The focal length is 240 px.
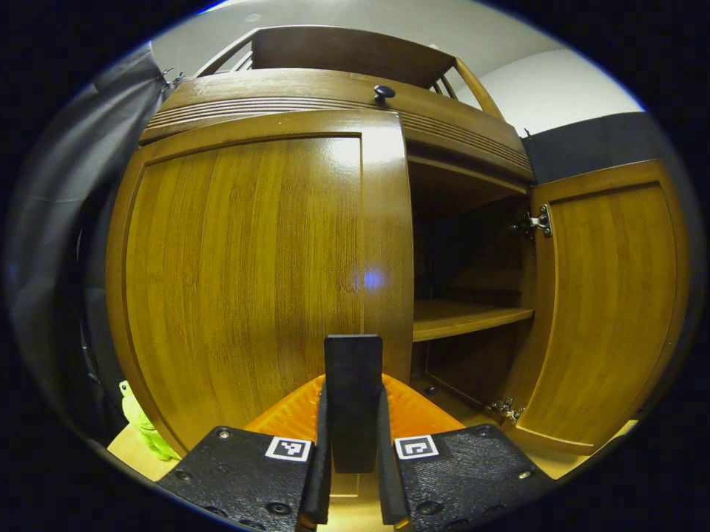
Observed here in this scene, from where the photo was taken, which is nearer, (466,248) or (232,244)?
(232,244)

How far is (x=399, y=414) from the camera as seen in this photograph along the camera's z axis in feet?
0.28

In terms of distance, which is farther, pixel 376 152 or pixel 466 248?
pixel 466 248

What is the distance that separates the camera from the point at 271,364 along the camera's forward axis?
5.63 inches

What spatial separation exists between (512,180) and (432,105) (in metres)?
0.17

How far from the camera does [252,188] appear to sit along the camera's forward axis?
151mm

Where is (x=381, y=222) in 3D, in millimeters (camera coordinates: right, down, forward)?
(18, -33, 154)

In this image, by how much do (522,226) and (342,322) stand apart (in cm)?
32.3

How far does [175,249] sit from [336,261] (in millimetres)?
124

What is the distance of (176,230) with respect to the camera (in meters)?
0.14

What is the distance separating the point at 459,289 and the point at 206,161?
48.1cm

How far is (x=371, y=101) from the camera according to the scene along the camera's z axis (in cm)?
21.8

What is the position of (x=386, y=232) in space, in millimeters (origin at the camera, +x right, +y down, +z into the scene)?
(21, -25, 154)

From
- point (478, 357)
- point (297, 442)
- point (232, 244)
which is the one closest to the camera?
point (297, 442)

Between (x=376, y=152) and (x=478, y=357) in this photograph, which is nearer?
(x=376, y=152)

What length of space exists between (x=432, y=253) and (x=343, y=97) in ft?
1.45

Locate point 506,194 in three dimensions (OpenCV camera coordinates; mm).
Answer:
(241, -129, 304)

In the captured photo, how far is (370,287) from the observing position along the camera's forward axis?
152 mm

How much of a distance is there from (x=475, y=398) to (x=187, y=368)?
47.5 cm

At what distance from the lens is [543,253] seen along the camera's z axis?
25.7 centimetres

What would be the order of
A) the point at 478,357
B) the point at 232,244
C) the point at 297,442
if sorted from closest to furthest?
the point at 297,442 → the point at 232,244 → the point at 478,357

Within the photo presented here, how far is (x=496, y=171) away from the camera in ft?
0.86

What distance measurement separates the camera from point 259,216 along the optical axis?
15.1cm
